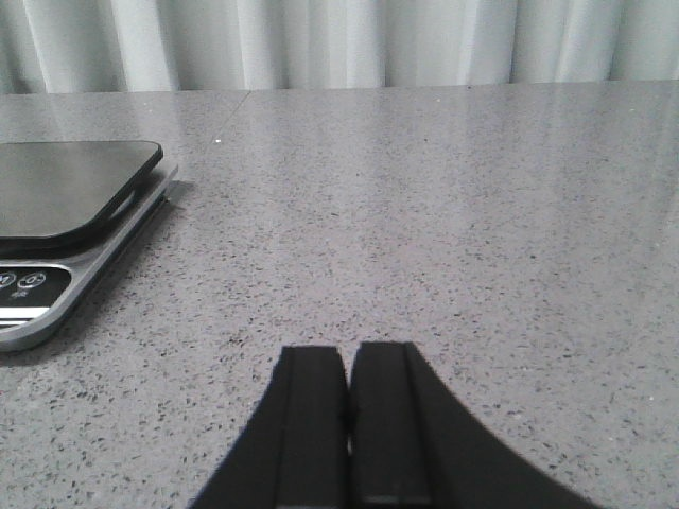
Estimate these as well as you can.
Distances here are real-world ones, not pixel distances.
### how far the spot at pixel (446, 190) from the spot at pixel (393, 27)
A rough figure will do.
I'd say 361 mm.

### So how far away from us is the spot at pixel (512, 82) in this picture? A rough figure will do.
About 686 mm from the camera.

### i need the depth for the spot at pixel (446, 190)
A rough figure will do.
Approximately 377 mm.

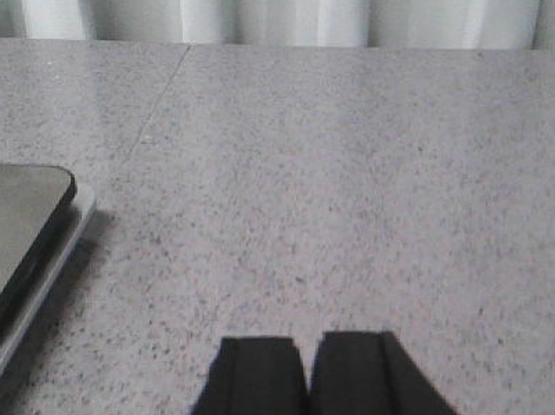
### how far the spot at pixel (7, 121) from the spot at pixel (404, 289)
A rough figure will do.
I'd say 331 mm.

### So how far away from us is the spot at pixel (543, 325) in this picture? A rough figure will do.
About 318 mm from the camera.

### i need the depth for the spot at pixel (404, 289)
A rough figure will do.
Approximately 341 mm.

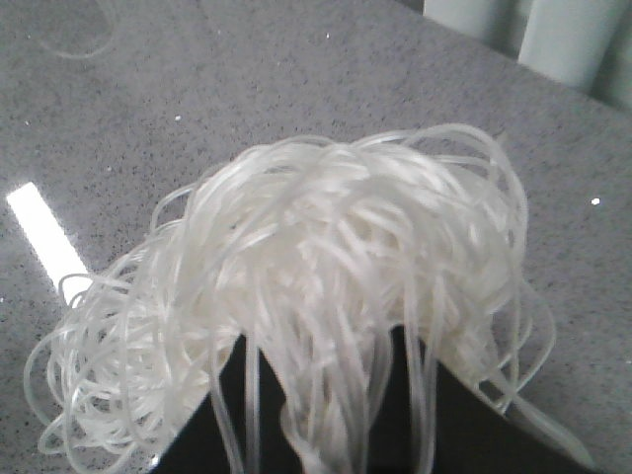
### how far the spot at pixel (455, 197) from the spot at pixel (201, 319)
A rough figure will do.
I'd say 76 mm.

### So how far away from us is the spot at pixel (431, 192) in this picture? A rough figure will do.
About 131 mm from the camera.

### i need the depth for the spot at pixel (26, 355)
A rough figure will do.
Approximately 377 mm.

